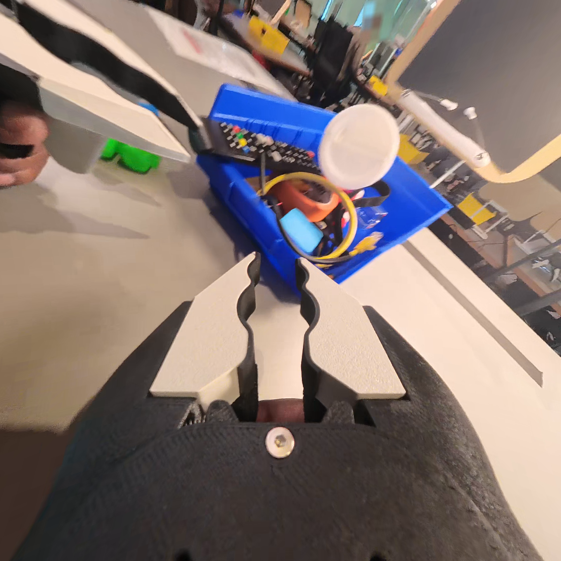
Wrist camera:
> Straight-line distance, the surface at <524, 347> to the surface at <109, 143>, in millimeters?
703 mm
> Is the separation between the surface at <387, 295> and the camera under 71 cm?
Yes
